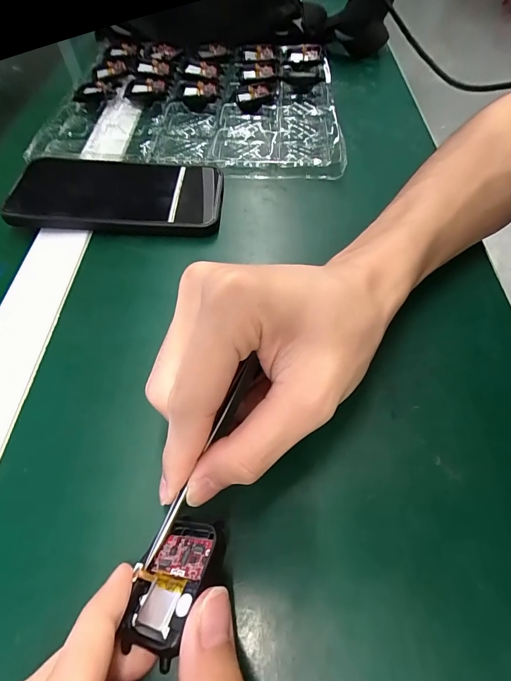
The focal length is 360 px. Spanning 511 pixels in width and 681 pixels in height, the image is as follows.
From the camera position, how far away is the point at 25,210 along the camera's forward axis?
0.27 metres

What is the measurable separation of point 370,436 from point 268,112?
34.6cm

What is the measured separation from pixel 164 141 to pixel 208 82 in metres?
0.11

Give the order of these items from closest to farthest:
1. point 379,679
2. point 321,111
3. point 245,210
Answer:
point 379,679, point 245,210, point 321,111

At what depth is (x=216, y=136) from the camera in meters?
0.34

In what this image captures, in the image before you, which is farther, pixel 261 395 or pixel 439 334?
pixel 439 334

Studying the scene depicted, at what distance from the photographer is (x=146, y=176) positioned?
0.988ft

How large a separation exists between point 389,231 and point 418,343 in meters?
0.07

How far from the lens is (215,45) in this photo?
45.4 centimetres

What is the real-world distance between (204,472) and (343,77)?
1.574 ft

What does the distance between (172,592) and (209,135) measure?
1.201ft

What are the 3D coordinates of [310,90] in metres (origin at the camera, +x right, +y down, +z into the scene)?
(0.060, -0.276, 0.399)

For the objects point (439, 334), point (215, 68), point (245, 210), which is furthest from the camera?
point (215, 68)

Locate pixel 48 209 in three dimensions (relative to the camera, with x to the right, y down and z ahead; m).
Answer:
(-0.153, -0.097, 0.267)

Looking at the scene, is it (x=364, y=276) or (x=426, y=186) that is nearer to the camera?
(x=364, y=276)

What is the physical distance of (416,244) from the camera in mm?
198

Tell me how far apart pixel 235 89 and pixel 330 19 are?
0.23m

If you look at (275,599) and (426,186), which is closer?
(275,599)

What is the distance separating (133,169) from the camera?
0.31 m

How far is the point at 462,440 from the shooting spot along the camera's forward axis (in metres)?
0.19

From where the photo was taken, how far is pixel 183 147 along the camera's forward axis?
0.34 m

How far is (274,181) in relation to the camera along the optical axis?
0.32 metres

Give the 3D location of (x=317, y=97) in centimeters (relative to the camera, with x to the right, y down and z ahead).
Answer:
(7.0, -27.5, 40.7)
